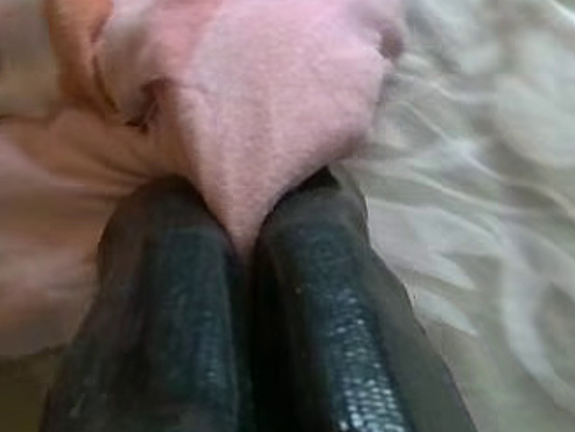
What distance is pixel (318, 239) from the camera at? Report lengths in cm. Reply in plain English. Roughly 6.8 cm from the viewpoint.
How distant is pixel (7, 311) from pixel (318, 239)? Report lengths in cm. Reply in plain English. My estimate is 6.4 cm.
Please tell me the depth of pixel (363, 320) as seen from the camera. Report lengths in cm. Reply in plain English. It's about 6.1 cm away.
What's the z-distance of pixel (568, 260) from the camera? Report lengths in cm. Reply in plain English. Estimated at 22.9 cm.
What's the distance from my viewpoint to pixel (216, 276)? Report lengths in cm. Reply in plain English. Somewhere near 6.4 cm.
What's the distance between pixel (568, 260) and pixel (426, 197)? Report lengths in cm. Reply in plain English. About 4.7 cm, straight-line.
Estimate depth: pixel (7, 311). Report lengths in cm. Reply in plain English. About 10.9 cm.
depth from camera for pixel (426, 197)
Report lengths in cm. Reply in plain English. Roughly 24.1 cm.
